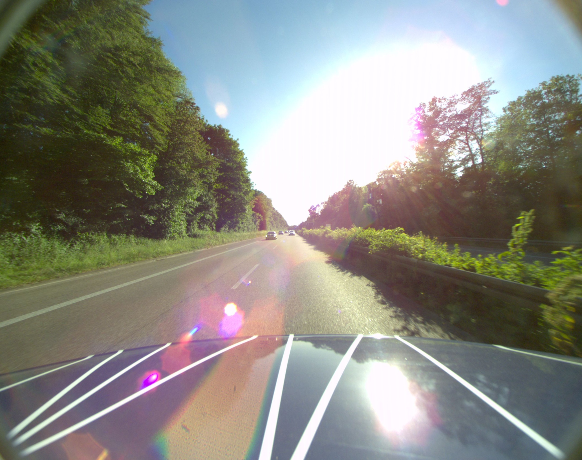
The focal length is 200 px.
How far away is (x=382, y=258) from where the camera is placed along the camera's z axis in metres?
6.84

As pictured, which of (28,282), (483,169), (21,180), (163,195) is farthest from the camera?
(483,169)

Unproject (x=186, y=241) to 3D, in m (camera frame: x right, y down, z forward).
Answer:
(-10.49, 0.86, 20.27)

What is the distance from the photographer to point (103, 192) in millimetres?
13007

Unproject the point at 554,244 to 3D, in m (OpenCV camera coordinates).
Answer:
(17.01, 0.82, 13.24)

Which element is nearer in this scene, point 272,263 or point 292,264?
point 292,264

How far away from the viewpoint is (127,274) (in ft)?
28.2

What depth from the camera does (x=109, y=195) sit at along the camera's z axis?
569 inches

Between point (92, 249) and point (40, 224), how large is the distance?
4.04m

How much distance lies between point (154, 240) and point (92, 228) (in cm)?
495

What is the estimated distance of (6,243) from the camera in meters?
8.71

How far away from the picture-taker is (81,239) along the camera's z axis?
450 inches

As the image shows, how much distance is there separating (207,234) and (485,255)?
86.7 feet

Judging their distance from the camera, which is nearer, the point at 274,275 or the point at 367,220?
the point at 274,275

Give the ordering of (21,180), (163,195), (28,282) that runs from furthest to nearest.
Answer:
(163,195)
(21,180)
(28,282)

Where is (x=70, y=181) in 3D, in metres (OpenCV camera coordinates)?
(-12.88, -2.96, 11.87)

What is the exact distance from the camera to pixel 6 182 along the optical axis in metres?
9.29

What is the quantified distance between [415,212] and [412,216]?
7.75ft

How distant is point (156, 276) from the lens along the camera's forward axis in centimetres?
818

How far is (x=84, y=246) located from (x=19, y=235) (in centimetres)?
233

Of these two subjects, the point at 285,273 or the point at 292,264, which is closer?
the point at 285,273

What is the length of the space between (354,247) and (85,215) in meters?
16.4

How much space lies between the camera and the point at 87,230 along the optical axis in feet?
40.4
